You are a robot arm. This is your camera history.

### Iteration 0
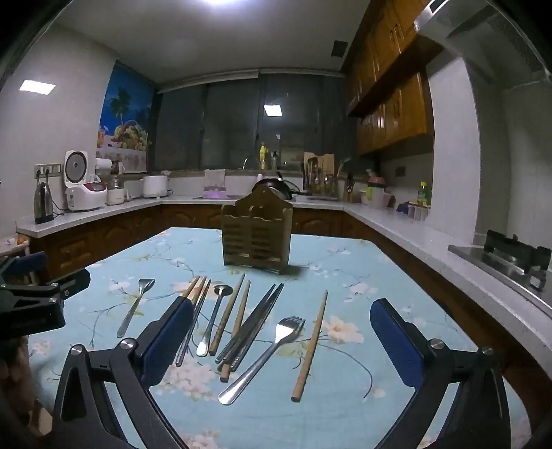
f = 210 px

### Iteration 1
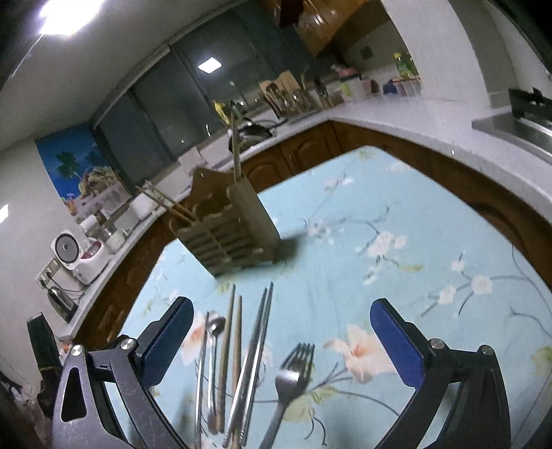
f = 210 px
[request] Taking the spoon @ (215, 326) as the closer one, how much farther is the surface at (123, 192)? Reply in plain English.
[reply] The surface at (123, 192) is 4.9 feet farther back.
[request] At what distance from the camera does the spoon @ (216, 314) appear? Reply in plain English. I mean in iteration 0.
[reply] The spoon @ (216, 314) sits about 0.9 feet away.
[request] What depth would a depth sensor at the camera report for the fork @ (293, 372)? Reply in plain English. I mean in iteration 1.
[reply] About 0.6 feet from the camera.
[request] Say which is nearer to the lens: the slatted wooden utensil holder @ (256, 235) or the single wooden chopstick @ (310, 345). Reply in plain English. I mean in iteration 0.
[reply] The single wooden chopstick is closer.
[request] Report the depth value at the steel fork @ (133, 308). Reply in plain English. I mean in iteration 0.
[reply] Maybe 0.9 feet.
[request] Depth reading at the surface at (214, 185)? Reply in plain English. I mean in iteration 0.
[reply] About 6.8 feet from the camera.
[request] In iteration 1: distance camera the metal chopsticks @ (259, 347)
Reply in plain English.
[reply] 0.7 feet or so.
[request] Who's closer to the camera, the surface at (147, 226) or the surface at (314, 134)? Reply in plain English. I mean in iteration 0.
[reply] The nearer one is the surface at (147, 226).
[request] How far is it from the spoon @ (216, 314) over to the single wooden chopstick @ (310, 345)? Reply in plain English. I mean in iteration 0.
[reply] About 0.5 feet, straight-line.
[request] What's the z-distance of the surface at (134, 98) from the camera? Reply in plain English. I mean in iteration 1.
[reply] That's 4.8 feet.
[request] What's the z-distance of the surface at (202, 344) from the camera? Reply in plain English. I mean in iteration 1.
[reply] Its depth is about 0.8 feet.
